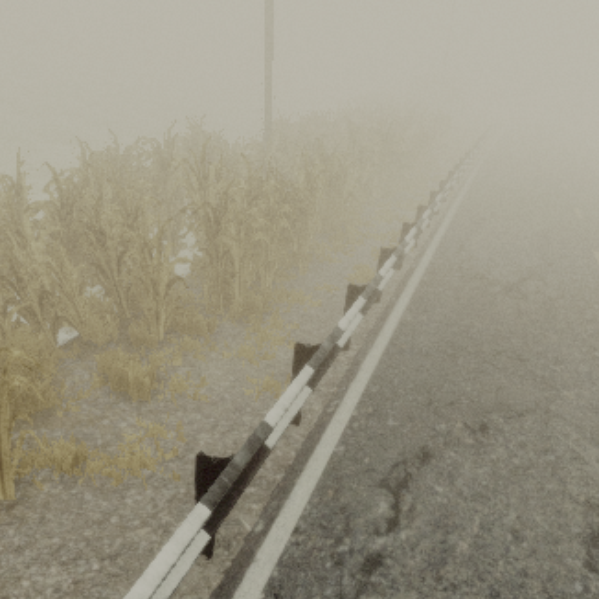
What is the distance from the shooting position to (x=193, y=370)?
692 centimetres

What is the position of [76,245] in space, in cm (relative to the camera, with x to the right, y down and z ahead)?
(-318, -70, 898)

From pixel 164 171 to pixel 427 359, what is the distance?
7420 mm

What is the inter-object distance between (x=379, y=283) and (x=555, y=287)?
479cm

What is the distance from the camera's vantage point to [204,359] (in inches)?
279

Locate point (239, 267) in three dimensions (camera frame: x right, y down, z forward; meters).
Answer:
(-0.82, -0.40, 8.64)

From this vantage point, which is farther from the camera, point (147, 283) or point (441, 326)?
point (441, 326)

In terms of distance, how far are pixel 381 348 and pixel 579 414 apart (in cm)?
256

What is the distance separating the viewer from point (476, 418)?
6.04 meters

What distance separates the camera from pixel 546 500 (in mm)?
4774

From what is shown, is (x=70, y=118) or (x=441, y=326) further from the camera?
(x=70, y=118)

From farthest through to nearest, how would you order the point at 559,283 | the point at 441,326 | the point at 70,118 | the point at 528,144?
the point at 528,144 → the point at 70,118 → the point at 559,283 → the point at 441,326

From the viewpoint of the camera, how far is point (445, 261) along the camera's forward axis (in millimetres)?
11744

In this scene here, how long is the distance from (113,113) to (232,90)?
2801 cm

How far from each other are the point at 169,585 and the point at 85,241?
592 centimetres

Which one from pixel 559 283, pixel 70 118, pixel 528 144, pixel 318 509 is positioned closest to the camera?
pixel 318 509

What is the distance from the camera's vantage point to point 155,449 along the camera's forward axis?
5.42 m

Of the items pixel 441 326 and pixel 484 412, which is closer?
pixel 484 412

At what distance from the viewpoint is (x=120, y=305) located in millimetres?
8222

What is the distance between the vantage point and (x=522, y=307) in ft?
31.1

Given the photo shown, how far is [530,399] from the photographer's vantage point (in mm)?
6503
